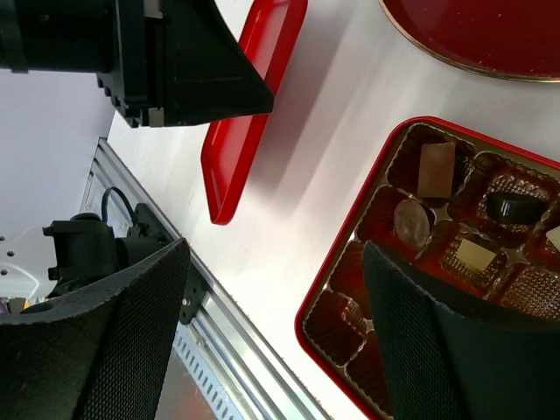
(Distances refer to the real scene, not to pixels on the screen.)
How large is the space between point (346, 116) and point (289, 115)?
2.65 inches

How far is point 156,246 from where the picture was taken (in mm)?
449

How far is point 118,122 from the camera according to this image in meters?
0.606

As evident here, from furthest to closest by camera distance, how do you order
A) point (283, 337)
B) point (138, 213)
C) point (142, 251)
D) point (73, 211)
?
point (73, 211) > point (138, 213) > point (142, 251) > point (283, 337)

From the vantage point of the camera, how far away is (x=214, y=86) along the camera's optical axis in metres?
0.195

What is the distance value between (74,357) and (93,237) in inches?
14.04

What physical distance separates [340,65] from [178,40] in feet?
0.578

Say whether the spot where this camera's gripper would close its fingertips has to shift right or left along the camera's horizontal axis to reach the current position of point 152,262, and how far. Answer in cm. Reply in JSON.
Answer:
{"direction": "left", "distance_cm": 4.1}

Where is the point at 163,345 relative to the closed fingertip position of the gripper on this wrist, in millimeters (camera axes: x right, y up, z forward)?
(-37, -28, -34)

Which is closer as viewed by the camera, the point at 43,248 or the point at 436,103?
the point at 436,103

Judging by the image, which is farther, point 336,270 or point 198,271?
point 198,271

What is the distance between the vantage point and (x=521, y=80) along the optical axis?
7.67 inches

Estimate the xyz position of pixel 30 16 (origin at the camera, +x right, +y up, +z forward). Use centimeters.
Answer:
(-9.3, 7.1, 12.6)

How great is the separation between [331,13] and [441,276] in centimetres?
24.9

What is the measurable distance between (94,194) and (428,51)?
2.047ft

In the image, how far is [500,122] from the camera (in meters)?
0.223

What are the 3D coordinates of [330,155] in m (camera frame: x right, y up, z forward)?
(0.044, 0.049, 0.309)

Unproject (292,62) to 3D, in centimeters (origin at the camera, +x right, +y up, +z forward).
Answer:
(1.1, 14.7, 34.2)

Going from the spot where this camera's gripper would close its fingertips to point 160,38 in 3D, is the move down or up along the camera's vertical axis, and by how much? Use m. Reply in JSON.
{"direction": "up", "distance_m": 0.094}

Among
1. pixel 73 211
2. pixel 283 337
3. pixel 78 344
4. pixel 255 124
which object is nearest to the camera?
pixel 78 344

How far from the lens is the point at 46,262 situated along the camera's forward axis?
338 millimetres

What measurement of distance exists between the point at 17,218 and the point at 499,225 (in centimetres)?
74.8

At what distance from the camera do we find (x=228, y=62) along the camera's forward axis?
0.636ft

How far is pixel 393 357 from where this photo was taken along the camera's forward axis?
10.7 cm

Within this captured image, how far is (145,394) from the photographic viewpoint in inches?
3.97

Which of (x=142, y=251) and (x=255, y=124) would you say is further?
(x=142, y=251)

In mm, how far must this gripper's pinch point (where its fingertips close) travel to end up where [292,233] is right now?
186
